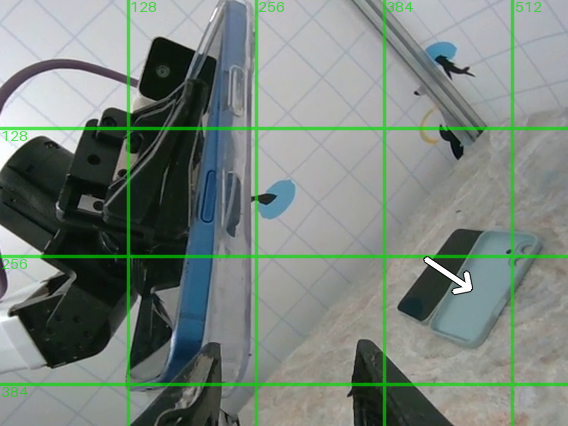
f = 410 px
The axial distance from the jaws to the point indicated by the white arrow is 0.327 meters.
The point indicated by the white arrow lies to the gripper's right.
